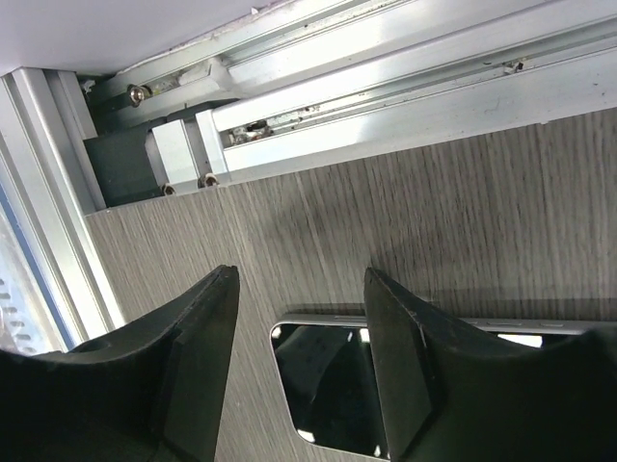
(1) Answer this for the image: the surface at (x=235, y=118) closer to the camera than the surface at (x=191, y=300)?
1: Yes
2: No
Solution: 2
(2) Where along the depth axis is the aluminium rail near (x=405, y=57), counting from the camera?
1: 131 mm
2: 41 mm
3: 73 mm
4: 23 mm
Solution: 1
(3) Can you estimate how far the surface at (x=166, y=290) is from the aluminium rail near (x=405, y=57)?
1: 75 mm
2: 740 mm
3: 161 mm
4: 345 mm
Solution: 3
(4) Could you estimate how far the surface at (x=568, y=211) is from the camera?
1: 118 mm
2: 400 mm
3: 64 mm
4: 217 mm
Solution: 1
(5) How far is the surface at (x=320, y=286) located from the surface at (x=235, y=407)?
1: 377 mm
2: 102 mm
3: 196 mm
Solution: 2
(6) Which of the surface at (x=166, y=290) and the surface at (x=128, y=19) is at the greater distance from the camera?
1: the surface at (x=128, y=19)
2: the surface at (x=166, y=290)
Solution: 2
